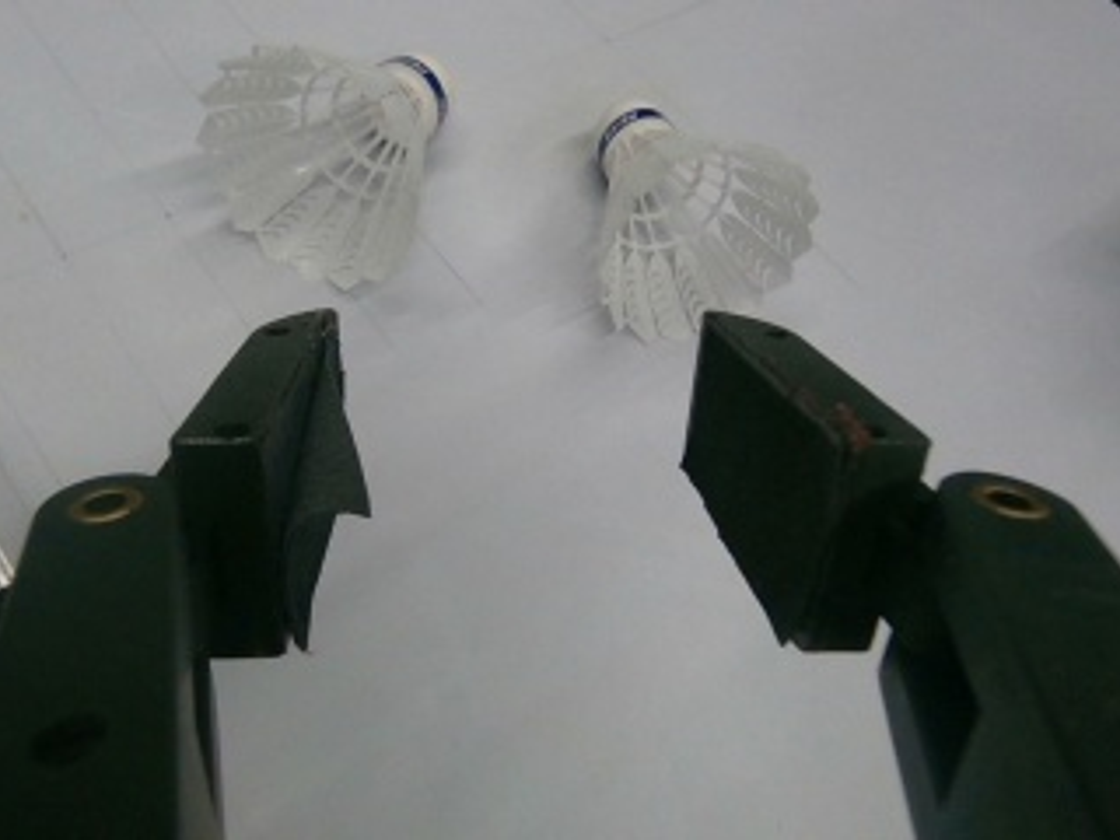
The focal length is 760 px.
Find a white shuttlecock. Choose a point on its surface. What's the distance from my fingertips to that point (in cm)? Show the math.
Where the fingertips would meet: pixel (514, 388), depth ≈ 10.8 cm
White shuttlecock: pixel (712, 208), depth ≈ 22.9 cm
Ahead = object depth − fingertip depth = 22.9 − 10.8 = 12.1 cm
Right of the fingertips ≈ 6.5 cm
Down from the fingertips ≈ -6.0 cm
Distance = √(ahead² + right² + down²) = √(12.1² + 6.5² + (-6.0)²) = 15.0 cm
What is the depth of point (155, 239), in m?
0.213
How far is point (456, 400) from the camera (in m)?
0.209
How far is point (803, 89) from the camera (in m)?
0.303
